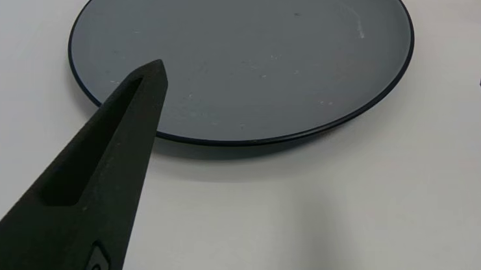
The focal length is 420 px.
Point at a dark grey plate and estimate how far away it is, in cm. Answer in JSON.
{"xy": [276, 28], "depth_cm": 29.9}
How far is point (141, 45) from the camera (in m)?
0.279
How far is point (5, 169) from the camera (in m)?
0.213
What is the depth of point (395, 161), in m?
0.222
